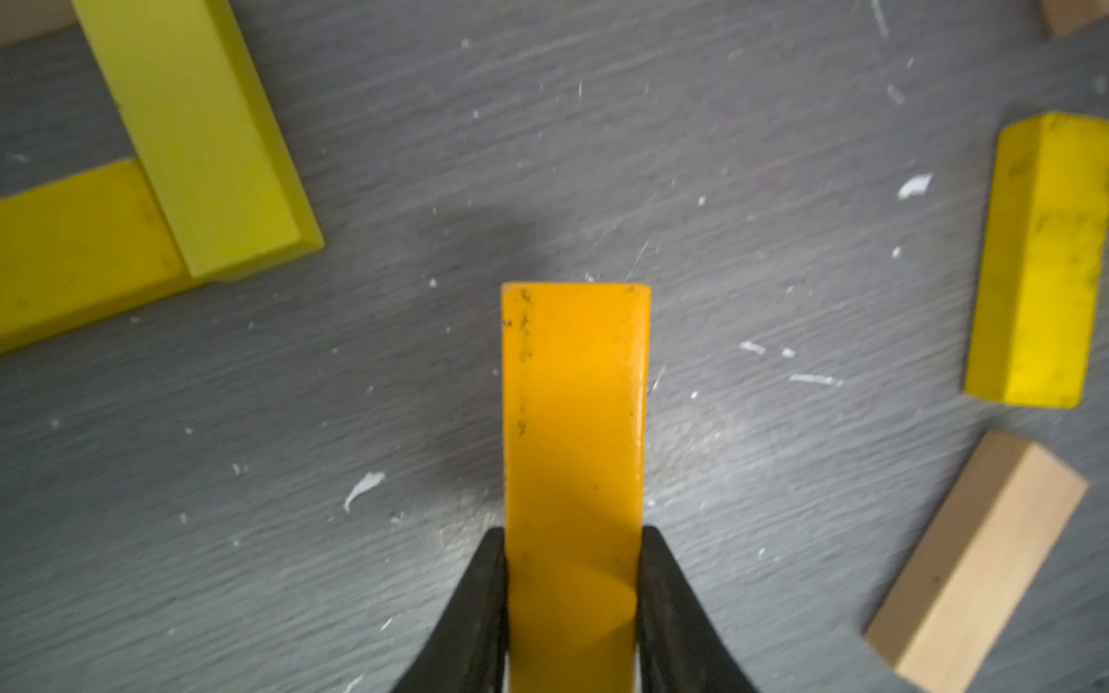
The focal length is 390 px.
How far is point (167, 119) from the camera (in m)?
0.097
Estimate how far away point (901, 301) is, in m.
0.140
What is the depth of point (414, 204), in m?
0.118
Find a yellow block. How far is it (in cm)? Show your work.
Position in the image: (575, 330)
Endpoints: (506, 488), (642, 488)
Span in pixels = 642 − 506 = 136 px
Real span ≈ 2.7 cm
Distance = focal length × real span ÷ span in pixels = 390 × 2.7 ÷ 136 = 7.7 cm
